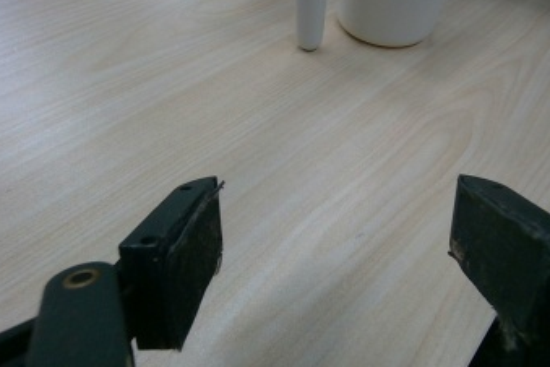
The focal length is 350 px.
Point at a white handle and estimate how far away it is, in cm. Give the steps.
Location: (310, 13)
Opposite edges: (297, 14), (325, 14)
Apparent span = 325 - 297 = 28 px
Real span ≈ 1.7 cm
Distance from the camera = focal length * real span / apparent span = 350 * 1.7 / 28 = 21.2 cm
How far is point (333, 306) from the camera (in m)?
0.129
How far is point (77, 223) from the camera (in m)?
0.143
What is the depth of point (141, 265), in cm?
6.5
